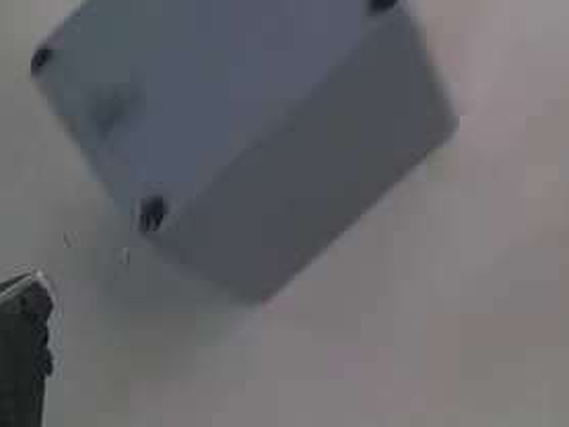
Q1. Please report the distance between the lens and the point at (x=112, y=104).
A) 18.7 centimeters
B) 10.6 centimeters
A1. A

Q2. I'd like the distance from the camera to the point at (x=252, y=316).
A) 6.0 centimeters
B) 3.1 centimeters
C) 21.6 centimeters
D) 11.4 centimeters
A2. C

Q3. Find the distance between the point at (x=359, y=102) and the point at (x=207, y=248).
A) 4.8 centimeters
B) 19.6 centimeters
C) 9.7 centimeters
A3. A

